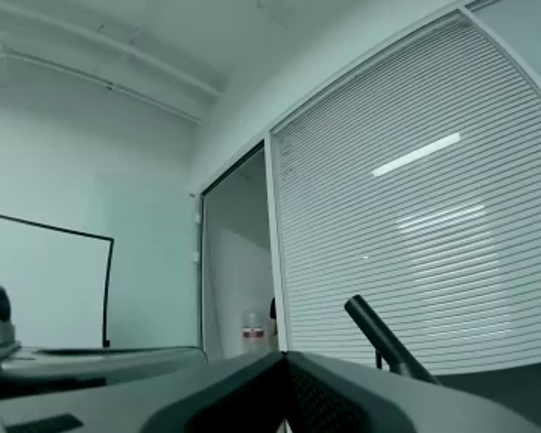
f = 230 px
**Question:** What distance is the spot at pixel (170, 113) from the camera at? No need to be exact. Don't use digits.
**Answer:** eight feet

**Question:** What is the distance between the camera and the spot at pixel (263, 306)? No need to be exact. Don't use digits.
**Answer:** seven feet

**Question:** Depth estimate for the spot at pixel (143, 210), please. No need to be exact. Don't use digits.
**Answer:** six feet

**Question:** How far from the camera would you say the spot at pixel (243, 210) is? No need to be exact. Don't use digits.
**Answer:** nine feet

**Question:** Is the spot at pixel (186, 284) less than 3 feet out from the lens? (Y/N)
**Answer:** N

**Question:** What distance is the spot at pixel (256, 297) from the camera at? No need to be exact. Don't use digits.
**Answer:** seven feet

